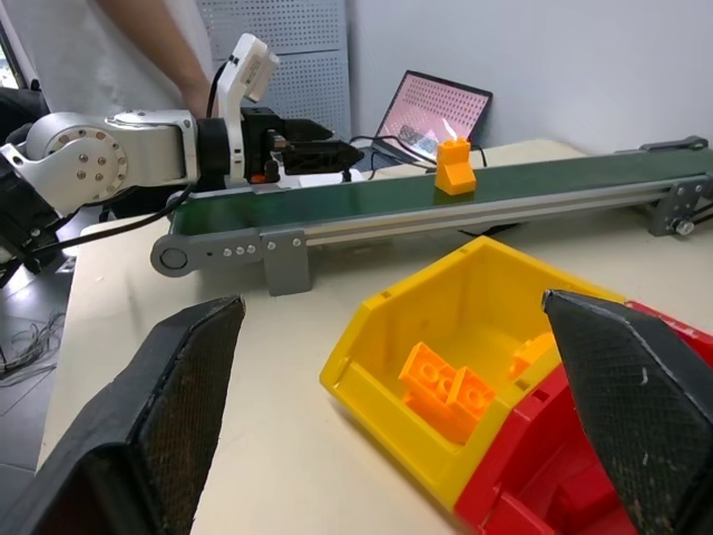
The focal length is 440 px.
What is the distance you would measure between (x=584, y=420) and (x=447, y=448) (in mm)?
158

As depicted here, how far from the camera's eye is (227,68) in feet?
1.138

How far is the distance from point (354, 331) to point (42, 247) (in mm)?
247

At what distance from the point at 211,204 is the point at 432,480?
0.335 m

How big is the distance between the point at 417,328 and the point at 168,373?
0.908 feet

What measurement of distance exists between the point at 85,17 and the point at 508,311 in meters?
0.851

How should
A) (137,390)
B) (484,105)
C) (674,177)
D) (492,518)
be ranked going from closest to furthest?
(137,390), (492,518), (674,177), (484,105)

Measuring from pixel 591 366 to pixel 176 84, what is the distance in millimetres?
887

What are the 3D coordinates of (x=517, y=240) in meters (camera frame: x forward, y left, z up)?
(0.520, -0.198, 0.033)

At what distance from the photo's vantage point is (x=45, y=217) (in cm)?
32.2

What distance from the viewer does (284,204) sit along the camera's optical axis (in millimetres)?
445

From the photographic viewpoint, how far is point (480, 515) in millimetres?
212

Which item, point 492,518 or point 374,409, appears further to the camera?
point 374,409

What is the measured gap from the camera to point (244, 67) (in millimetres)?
336

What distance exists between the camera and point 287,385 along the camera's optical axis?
336 millimetres

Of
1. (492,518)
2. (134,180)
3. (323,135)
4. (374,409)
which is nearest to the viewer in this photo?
(492,518)

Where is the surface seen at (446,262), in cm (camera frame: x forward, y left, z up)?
(33.6, -7.3, 0.4)

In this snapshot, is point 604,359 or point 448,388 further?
point 448,388

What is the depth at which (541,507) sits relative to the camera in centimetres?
24.9

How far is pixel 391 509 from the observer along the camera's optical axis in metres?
0.253

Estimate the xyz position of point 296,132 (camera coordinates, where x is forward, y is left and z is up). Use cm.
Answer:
(38.8, 4.8, 12.0)

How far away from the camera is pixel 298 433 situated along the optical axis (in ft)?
0.984

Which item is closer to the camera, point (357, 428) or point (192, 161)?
point (357, 428)
